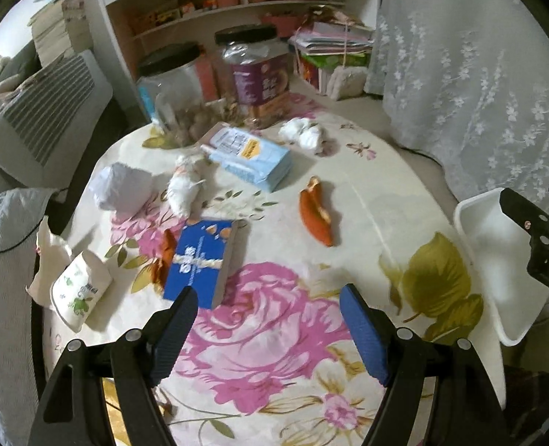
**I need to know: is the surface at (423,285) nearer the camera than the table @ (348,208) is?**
Yes

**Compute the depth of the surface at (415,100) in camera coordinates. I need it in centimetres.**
About 50.6 centimetres

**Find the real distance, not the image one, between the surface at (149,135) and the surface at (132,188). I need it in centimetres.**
About 18.5 centimetres

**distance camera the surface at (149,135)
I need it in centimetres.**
About 37.0 centimetres

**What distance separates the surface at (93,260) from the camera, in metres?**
About 0.203 metres

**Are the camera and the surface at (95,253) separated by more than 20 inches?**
No

